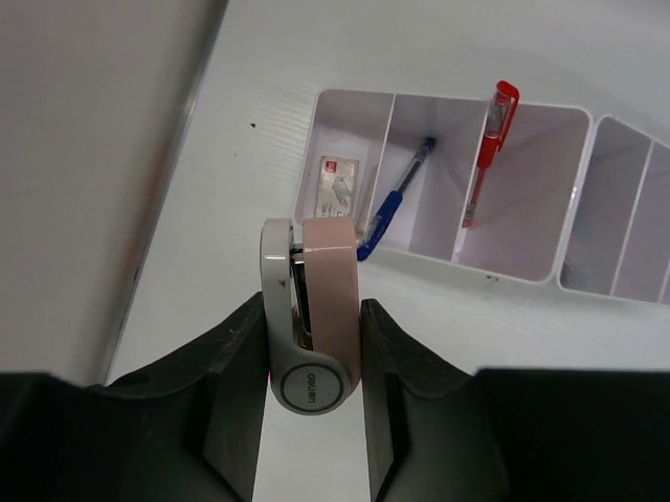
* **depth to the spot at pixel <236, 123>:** 333 millimetres
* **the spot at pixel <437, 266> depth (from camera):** 348 millimetres
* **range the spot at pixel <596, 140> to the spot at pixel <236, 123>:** 255 millimetres
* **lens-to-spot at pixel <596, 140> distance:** 238 millimetres
